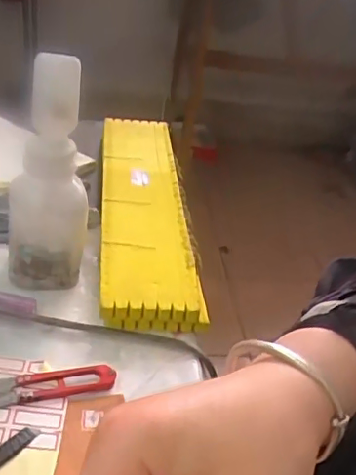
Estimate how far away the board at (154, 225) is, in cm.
55.3
